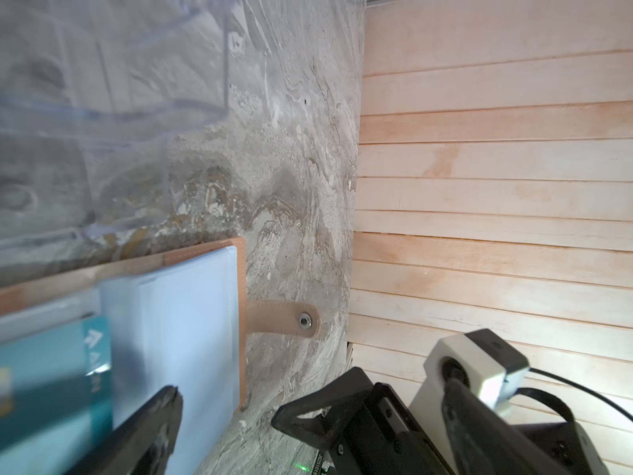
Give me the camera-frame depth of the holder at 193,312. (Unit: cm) roughly 11.9 cm
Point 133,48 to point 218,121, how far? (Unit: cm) roughly 4.6 cm
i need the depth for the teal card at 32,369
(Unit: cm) roughly 6.5 cm
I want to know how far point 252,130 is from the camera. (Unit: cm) roughly 16.5 cm
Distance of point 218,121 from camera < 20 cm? yes
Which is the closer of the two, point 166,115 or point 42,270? point 42,270
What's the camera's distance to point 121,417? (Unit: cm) roughly 8.8 cm
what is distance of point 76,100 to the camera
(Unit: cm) roughly 7.6 cm
